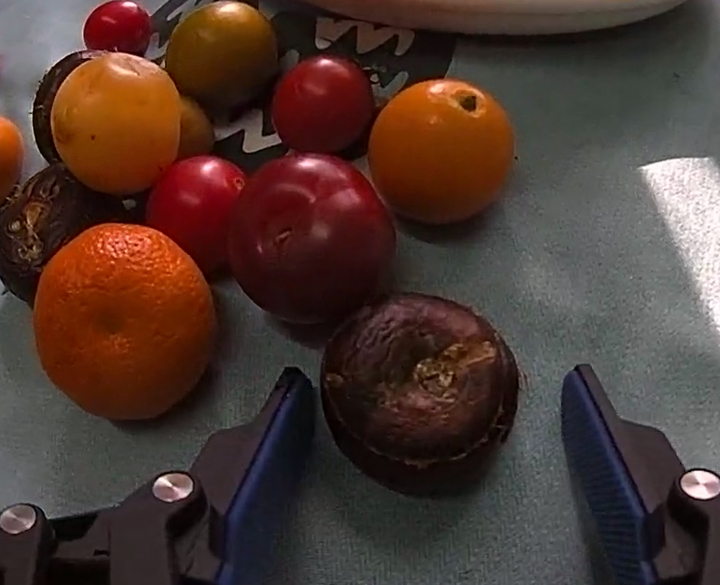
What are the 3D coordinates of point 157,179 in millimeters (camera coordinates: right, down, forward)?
(-54, -29, 139)

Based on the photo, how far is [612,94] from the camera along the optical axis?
0.532 ft

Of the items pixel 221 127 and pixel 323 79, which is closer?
pixel 323 79

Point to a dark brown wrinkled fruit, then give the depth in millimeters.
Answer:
[421,390], 108 millimeters

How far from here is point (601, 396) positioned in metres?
0.099

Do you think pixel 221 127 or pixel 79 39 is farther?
pixel 79 39

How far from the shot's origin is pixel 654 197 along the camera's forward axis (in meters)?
0.140

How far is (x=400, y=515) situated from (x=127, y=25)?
0.673 feet

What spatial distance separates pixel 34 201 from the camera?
140 mm

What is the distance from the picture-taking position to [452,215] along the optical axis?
13.5 cm

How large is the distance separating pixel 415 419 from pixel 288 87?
10.2cm

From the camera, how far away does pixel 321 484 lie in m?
0.118

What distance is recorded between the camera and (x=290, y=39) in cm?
19.0

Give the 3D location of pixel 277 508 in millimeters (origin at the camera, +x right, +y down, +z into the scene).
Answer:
(-16, 39, 96)

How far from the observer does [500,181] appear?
13.3 cm

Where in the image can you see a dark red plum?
(310, 236)

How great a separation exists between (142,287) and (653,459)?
0.102 m

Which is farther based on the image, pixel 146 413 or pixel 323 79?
pixel 323 79

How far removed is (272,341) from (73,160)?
0.224 feet
